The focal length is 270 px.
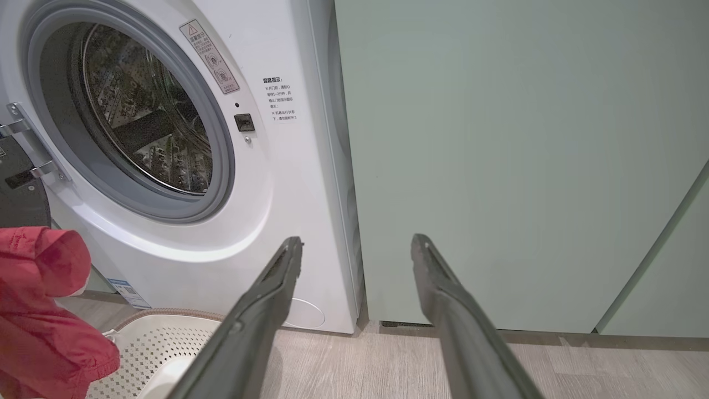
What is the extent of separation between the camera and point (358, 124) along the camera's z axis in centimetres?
32.0

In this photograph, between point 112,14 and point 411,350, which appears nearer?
point 112,14

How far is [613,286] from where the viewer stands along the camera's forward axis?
41.1cm

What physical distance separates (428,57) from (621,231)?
13.91 inches

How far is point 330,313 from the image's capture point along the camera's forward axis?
55.3cm

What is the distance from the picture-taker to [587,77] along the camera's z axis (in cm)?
25.9

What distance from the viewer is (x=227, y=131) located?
1.219 ft

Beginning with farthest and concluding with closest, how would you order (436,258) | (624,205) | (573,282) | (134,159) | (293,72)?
(134,159)
(573,282)
(624,205)
(293,72)
(436,258)

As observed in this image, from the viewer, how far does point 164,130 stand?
0.67m

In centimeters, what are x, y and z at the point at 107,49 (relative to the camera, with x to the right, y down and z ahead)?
(-51.9, -32.1, 54.4)

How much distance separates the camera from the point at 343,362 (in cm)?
56.9

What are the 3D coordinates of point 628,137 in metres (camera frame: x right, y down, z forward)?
(0.303, -0.070, 0.284)

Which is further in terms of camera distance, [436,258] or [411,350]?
[411,350]

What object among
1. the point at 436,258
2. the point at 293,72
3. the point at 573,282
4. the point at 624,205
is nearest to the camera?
the point at 436,258

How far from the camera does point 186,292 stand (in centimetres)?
60.2

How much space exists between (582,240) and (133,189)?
75.2cm

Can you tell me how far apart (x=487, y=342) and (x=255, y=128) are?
1.177ft

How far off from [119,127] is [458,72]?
0.65 m

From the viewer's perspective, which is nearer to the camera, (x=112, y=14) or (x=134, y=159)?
(x=112, y=14)

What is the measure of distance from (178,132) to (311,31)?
24.14 inches

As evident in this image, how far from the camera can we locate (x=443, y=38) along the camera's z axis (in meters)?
0.26

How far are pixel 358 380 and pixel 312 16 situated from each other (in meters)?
0.61

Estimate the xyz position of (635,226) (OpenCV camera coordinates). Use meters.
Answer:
(0.377, 0.035, 0.346)
